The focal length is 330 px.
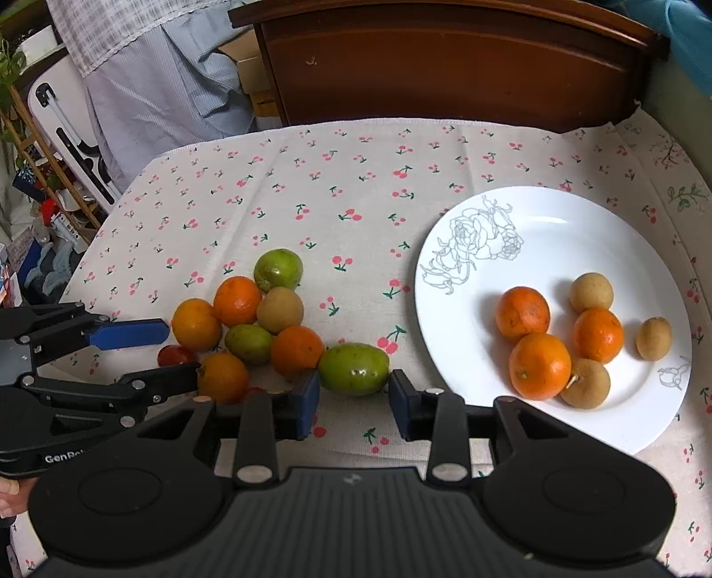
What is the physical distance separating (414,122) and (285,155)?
0.463 feet

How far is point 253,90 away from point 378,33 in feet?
1.065

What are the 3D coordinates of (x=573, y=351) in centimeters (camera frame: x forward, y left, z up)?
(16.0, -12.9, -3.1)

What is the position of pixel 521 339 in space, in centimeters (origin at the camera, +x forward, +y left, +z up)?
(15.0, -8.5, -2.1)

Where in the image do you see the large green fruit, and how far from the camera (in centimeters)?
[354,369], 14.1 centimeters

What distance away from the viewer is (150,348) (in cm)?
21.1

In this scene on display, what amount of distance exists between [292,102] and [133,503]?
46.2 cm

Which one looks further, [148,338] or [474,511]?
[148,338]

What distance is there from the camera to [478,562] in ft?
0.111

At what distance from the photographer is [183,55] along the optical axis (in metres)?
0.410

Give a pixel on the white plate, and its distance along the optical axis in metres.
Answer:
(556, 222), 0.214 metres

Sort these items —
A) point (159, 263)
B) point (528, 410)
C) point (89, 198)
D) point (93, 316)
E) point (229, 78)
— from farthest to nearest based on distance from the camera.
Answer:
point (89, 198) → point (229, 78) → point (159, 263) → point (93, 316) → point (528, 410)

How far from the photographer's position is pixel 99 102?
0.432 m

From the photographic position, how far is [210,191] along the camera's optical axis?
12.07 inches

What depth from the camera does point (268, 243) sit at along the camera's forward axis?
0.816ft

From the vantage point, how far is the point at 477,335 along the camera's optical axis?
17.5 cm

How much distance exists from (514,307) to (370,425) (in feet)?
0.321

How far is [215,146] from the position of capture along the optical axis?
0.358m

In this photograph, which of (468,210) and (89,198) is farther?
(89,198)
